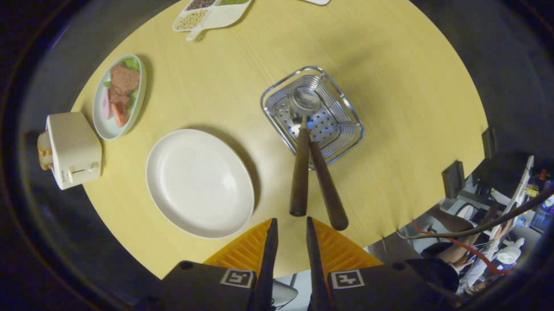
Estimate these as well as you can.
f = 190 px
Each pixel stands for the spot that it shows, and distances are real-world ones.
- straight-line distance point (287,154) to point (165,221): 12.7 inches
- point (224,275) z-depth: 2.6 inches
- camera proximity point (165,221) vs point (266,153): point (266,153)
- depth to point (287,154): 11.5 inches
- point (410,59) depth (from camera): 9.7 inches
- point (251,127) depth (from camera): 11.5 inches
